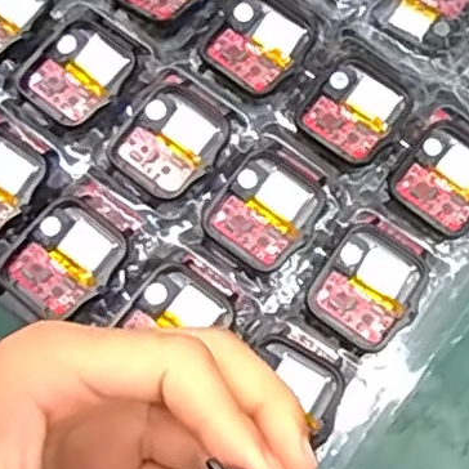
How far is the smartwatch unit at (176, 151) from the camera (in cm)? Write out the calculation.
Edges: (201, 102), (140, 191)
Physical span: about 4.3 cm
Span in pixels = sqrt((201 - 140)^2 + (191 - 102)^2) = 108 px
Focal length: about 720 px
Distance from the camera = focal length * physical span / span in pixels = 720 * 4.3 / 108 = 28.7 cm
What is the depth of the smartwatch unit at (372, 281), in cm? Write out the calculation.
Edges: (399, 244), (336, 336)
Physical span: about 4.3 cm
Span in pixels = sqrt((399 - 336)^2 + (336 - 244)^2) = 112 px
Distance from the camera = focal length * physical span / span in pixels = 720 * 4.3 / 112 = 27.6 cm
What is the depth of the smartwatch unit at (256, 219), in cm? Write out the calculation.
Edges: (295, 165), (230, 256)
Physical span: about 4.4 cm
Span in pixels = sqrt((295 - 230)^2 + (256 - 165)^2) = 112 px
Distance from the camera = focal length * physical span / span in pixels = 720 * 4.4 / 112 = 28.3 cm
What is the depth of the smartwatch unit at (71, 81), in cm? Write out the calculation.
Edges: (114, 35), (41, 116)
Physical span: about 4.5 cm
Span in pixels = sqrt((114 - 41)^2 + (116 - 35)^2) = 109 px
Distance from the camera = focal length * physical span / span in pixels = 720 * 4.5 / 109 = 29.7 cm
